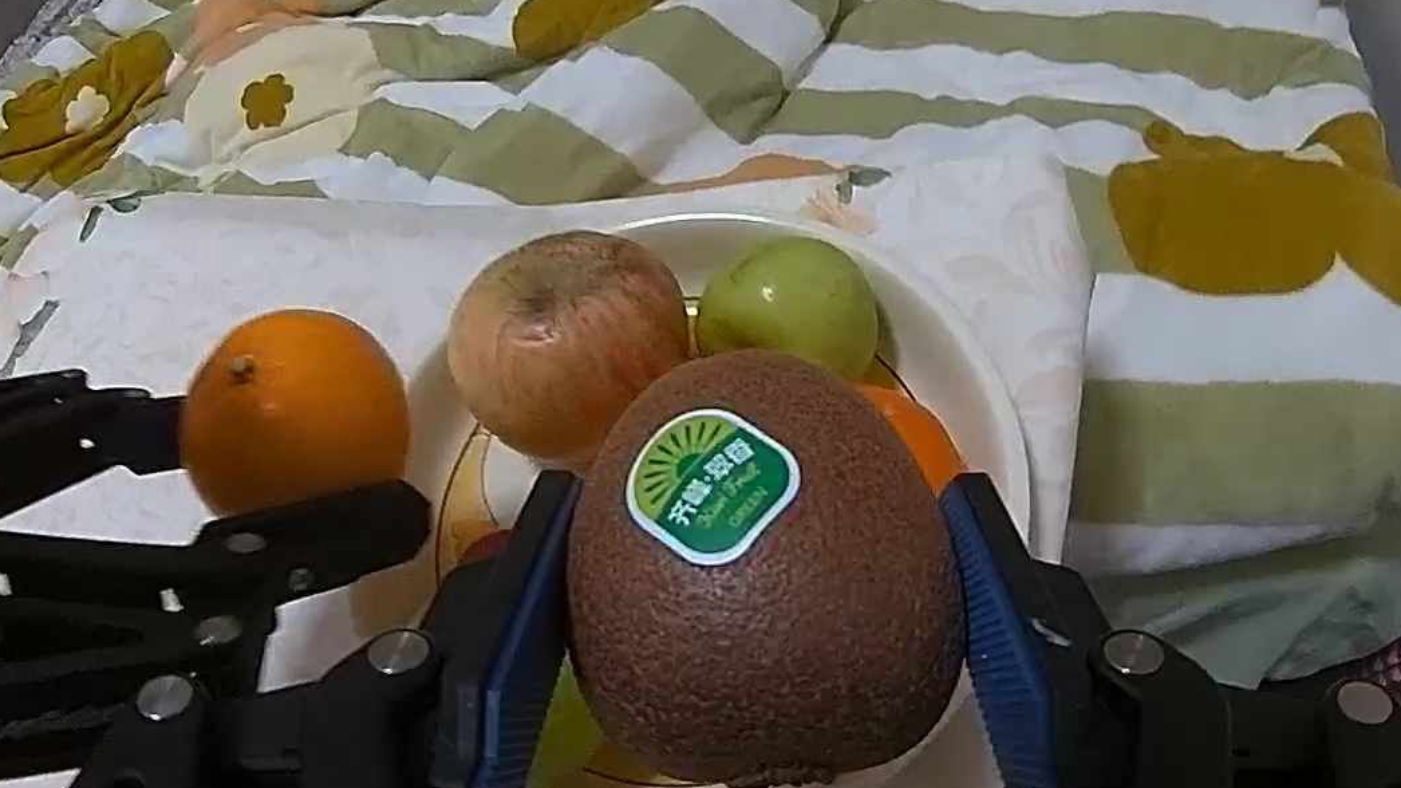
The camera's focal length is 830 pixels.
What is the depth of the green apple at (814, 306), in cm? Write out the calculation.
Real size ≈ 5.1 cm
Opposite edges: (705, 286), (879, 318)
Size in the image = √((879 − 705)² + (318 − 286)²) = 177 px
Depth = focal length × real size / size in the image = 830 × 5.1 / 177 = 23.9 cm
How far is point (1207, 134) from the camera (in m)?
0.54
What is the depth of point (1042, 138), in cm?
50.2
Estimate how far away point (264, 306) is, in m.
0.34
